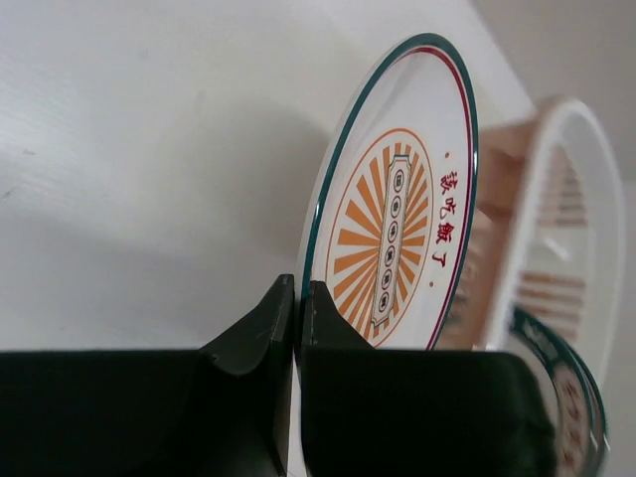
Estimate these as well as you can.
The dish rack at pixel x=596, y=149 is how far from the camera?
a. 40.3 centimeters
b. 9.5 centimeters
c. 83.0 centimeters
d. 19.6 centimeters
a. 40.3 centimeters
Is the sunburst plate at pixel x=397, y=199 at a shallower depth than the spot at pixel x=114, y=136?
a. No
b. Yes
b. Yes
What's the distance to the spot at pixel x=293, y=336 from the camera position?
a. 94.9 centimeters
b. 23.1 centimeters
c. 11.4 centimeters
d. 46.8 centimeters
c. 11.4 centimeters
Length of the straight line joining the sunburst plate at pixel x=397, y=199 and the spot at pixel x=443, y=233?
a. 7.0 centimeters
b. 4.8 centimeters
a. 7.0 centimeters
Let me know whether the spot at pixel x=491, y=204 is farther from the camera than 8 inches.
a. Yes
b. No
a. Yes
